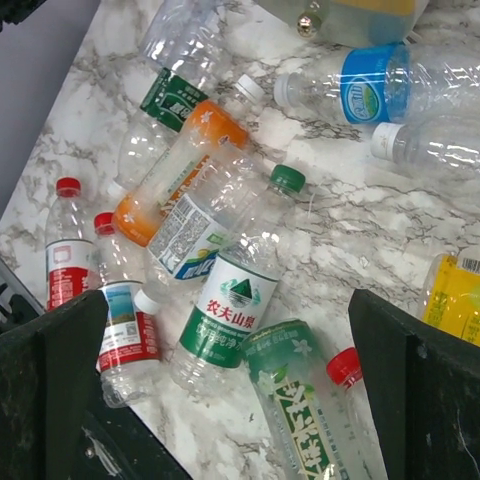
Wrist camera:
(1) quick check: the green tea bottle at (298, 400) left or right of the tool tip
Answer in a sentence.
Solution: The side of the gripper that the green tea bottle at (298, 400) is on is the right.
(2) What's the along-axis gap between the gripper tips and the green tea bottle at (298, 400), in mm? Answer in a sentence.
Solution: Looking down the gripper's axis, the fingertips are behind the green tea bottle at (298, 400) by 38 mm.
